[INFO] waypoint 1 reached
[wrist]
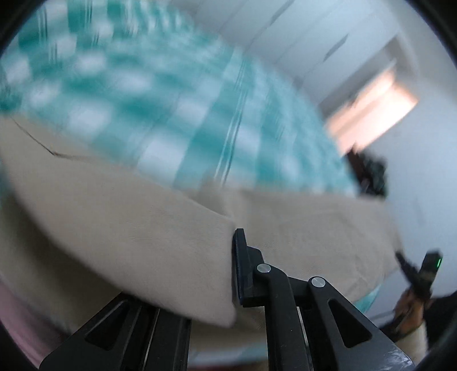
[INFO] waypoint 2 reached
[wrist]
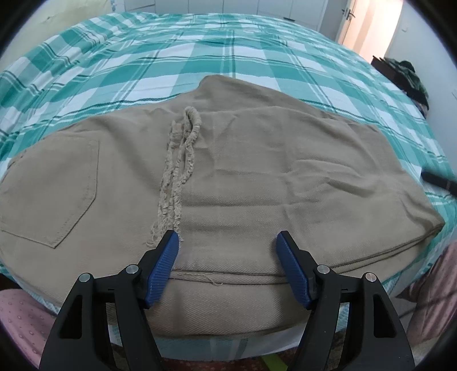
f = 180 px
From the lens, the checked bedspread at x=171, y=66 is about 0.274 m away.
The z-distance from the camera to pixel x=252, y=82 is 0.254 m.
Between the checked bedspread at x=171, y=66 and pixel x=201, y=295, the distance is 0.369 m.
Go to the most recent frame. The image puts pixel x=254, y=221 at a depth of 0.122 m.
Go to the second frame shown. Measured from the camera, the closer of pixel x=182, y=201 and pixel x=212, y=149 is pixel x=182, y=201.
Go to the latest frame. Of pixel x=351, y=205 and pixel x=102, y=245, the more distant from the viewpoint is pixel x=351, y=205.
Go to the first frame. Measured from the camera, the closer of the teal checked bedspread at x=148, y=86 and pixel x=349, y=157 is the teal checked bedspread at x=148, y=86.
